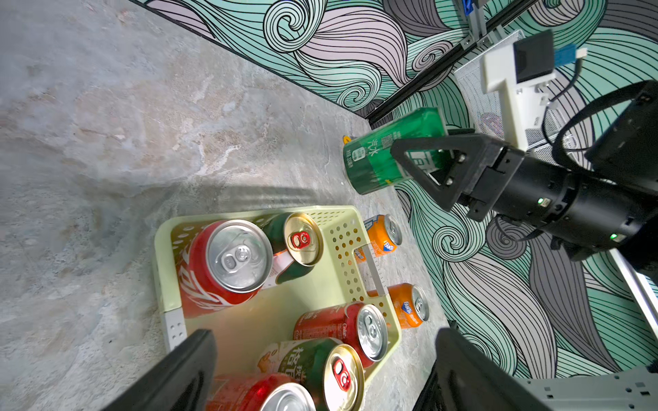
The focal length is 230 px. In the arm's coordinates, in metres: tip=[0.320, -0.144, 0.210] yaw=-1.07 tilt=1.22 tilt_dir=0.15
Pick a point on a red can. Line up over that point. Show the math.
Red can: at (353, 323)
Where the gripper would land: (176, 363)
Gap right in the image ≈ 0.135 m
Gap up in the image ≈ 0.036 m
Image right, in the arm's axes = (cos(yaw), sin(yaw)) = (cos(-1.07), sin(-1.07)) = (0.480, -0.877)
Image up, in the arm's axes = (-sin(yaw), cos(yaw)) = (0.877, 0.480)
Move = gap right × image right + gap up × image up = 0.135 × (0.480, -0.877) + 0.036 × (0.877, 0.480) = (0.096, -0.101) m
New position = tip + move = (0.320, -0.144) + (0.096, -0.101) = (0.416, -0.245) m
Distance to move = √(0.096² + (-0.101)²) = 0.139 m
Already lined up (within 0.02 m)? 0.139 ≥ 0.02, so no
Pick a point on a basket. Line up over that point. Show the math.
Basket: at (247, 326)
Where the gripper would land: (176, 363)
Gap right in the image ≈ 0.065 m
Gap up in the image ≈ 0.037 m
Image right, in the arm's axes = (cos(yaw), sin(yaw)) = (cos(-1.07), sin(-1.07)) = (0.480, -0.877)
Image up, in the arm's axes = (-sin(yaw), cos(yaw)) = (0.877, 0.480)
Move = gap right × image right + gap up × image up = 0.065 × (0.480, -0.877) + 0.037 × (0.877, 0.480) = (0.064, -0.039) m
New position = tip + move = (0.320, -0.144) + (0.064, -0.039) = (0.384, -0.183) m
Distance to move = √(0.064² + (-0.039)²) = 0.075 m
Already lined up (within 0.02 m)? 0.075 ≥ 0.02, so no
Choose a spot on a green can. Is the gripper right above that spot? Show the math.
Green can: at (373, 170)
Where the gripper would land: (176, 363)
Gap right in the image ≈ 0.100 m
Gap up in the image ≈ 0.173 m
Image right, in the arm's axes = (cos(yaw), sin(yaw)) = (cos(-1.07), sin(-1.07)) = (0.480, -0.877)
Image up, in the arm's axes = (-sin(yaw), cos(yaw)) = (0.877, 0.480)
Move = gap right × image right + gap up × image up = 0.100 × (0.480, -0.877) + 0.173 × (0.877, 0.480) = (0.200, -0.005) m
New position = tip + move = (0.320, -0.144) + (0.200, -0.005) = (0.520, -0.149) m
Distance to move = √(0.200² + (-0.005)²) = 0.200 m
Lined up (within 0.02 m)? 0.200 ≥ 0.02, so no
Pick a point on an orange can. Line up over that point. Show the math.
Orange can: at (407, 294)
Where the gripper would land: (176, 363)
Gap right in the image ≈ 0.281 m
Gap up in the image ≈ 0.093 m
Image right, in the arm's axes = (cos(yaw), sin(yaw)) = (cos(-1.07), sin(-1.07)) = (0.480, -0.877)
Image up, in the arm's axes = (-sin(yaw), cos(yaw)) = (0.877, 0.480)
Move = gap right × image right + gap up × image up = 0.281 × (0.480, -0.877) + 0.093 × (0.877, 0.480) = (0.216, -0.202) m
New position = tip + move = (0.320, -0.144) + (0.216, -0.202) = (0.536, -0.346) m
Distance to move = √(0.216² + (-0.202)²) = 0.296 m
Already lined up (within 0.02 m)? 0.296 ≥ 0.02, so no
